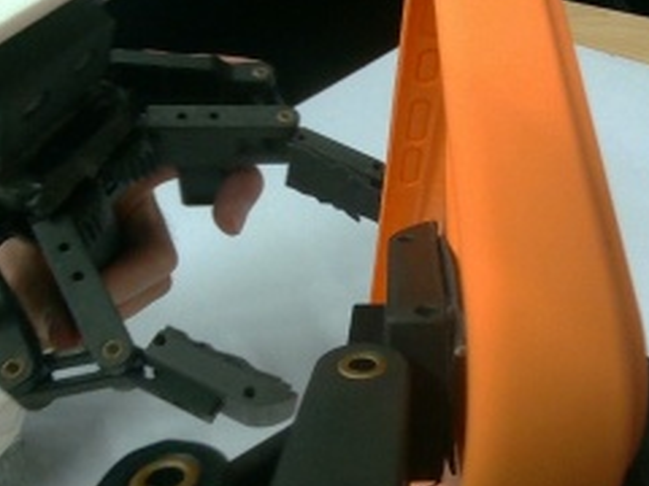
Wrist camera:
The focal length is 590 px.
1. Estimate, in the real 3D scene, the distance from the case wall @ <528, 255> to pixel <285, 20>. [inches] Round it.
~42 inches
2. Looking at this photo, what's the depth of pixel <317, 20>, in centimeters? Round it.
~109 centimeters
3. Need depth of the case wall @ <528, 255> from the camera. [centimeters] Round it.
~6 centimeters
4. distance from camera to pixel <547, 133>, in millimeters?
~66 millimeters
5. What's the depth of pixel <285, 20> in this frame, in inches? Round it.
~41 inches
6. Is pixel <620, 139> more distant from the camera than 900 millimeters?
no
